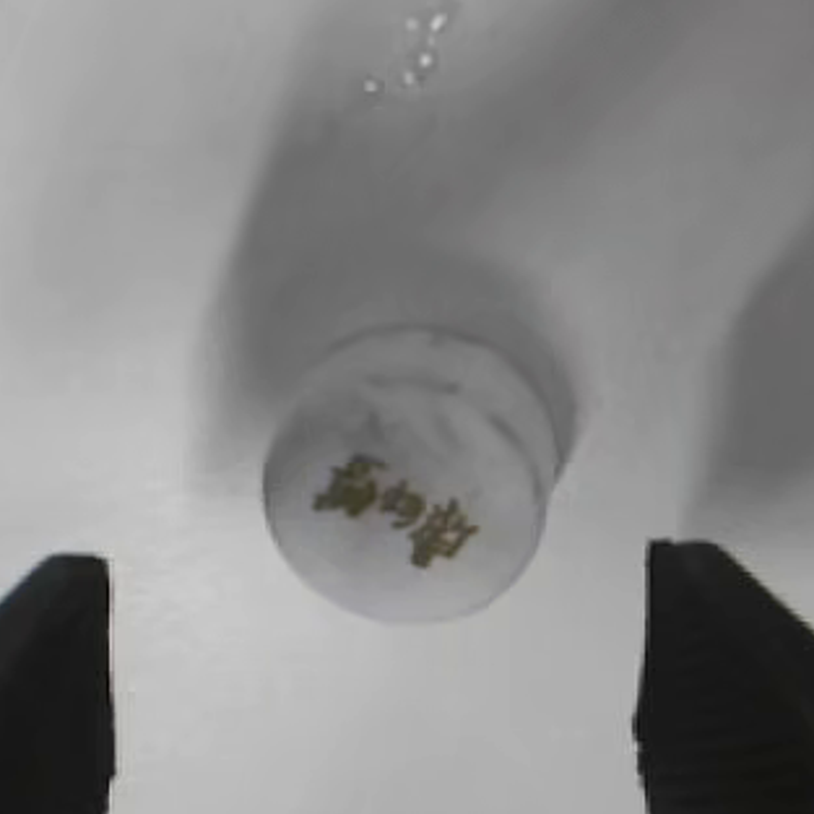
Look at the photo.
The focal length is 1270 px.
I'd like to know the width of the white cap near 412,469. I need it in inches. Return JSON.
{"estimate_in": 1.1}
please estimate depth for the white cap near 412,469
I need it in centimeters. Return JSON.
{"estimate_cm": 12.4}
